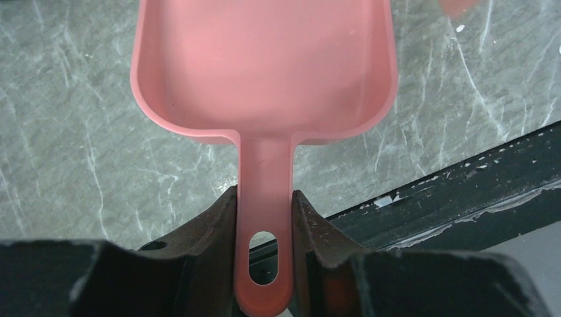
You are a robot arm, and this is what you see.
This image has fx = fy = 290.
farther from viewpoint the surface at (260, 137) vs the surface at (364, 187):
surface at (364, 187)
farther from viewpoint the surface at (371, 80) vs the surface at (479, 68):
surface at (479, 68)
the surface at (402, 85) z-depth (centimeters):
28.9
